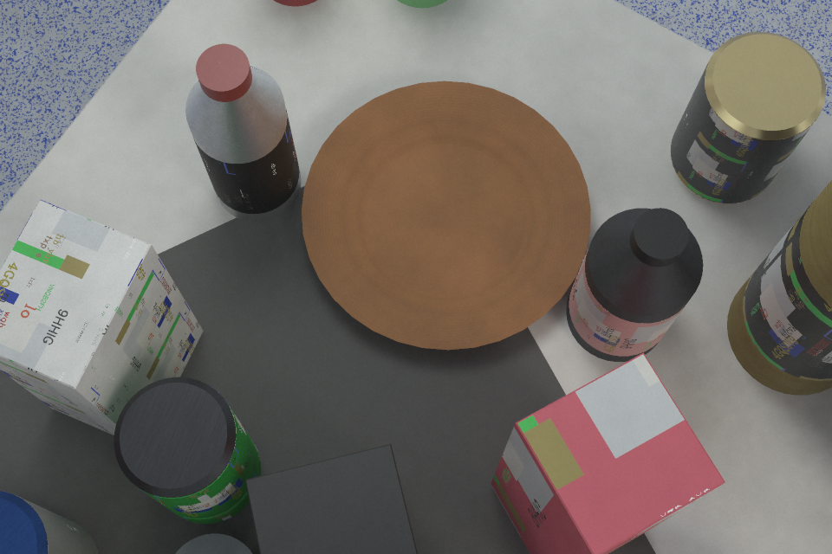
**Question:** The bottle @ column 243, row 135 is how far from the camera? Reply in plain English.
**Answer:** It's about 69.4 cm away.

**Question:** Let me know the depth of the plate @ column 445, row 215. Reply in plain English.
**Answer:** The depth is 80.7 cm.

**Question:** Quick one: depth of the spot at column 221, row 349? Reply in plain English.
**Answer:** It's about 78.0 cm away.

**Question:** What's the depth of the spot at column 229, row 207 in this frame? Reply in plain English.
**Answer:** Somewhere near 79.7 cm.

**Question:** Is the box @ column 601, row 465 nearer than 100 cm to the camera or not? Return a boolean.
**Answer:** true

**Question:** Which of the two, the spot at column 548, row 513 or the spot at column 517, row 248, is further from the camera? Reply in plain English.
**Answer:** Probably the spot at column 517, row 248.

**Question:** Check whether the distance from the camera to the spot at column 223, row 186 exceeds 50 cm. Return a boolean.
**Answer:** true

